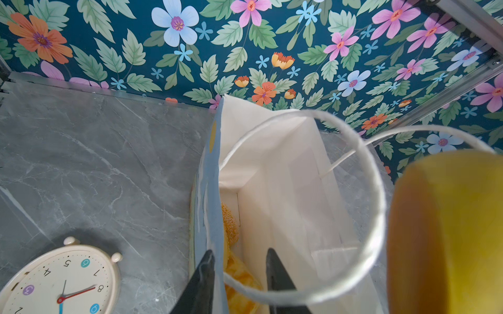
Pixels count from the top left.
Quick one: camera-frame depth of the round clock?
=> 24.4 cm.
